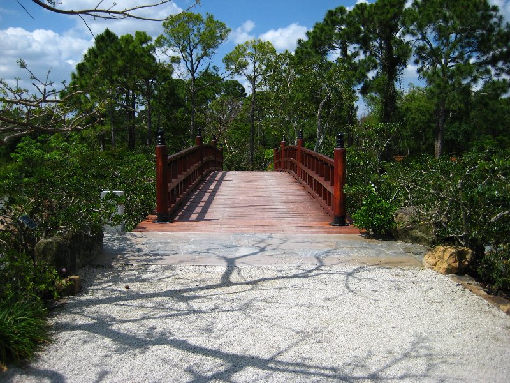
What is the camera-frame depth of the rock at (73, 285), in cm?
385.7
